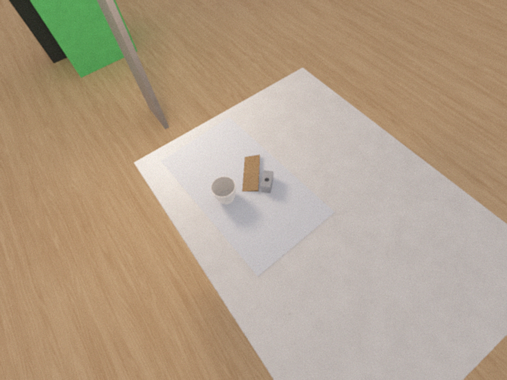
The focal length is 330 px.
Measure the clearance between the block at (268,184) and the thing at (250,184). 10 mm
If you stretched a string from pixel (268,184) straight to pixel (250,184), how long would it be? 76 mm
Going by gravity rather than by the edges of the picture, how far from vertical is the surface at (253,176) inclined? 77°
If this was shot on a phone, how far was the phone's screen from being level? 32°
